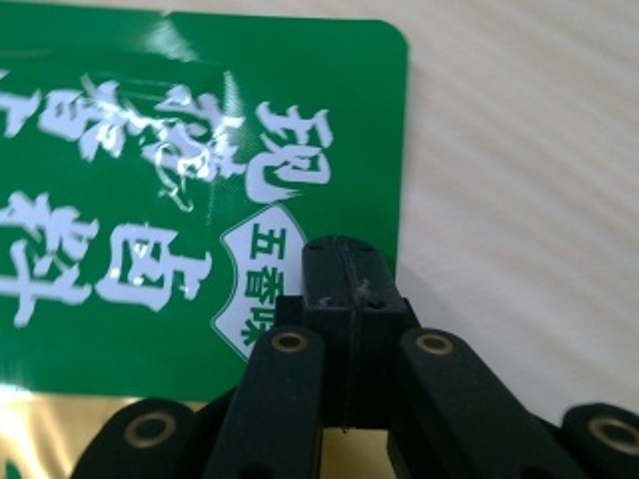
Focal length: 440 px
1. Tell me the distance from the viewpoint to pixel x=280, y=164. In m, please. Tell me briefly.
I'd say 0.130 m.
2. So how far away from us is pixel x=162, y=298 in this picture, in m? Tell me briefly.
0.119 m.
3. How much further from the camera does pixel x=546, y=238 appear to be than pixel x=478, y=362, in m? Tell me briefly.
Pixel x=546, y=238 is farther by 0.065 m.
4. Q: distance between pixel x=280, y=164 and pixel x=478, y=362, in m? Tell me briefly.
roughly 0.084 m
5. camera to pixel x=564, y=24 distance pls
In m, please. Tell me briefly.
The depth is 0.150 m.
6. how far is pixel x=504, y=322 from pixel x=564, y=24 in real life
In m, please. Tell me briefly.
They're about 0.104 m apart.
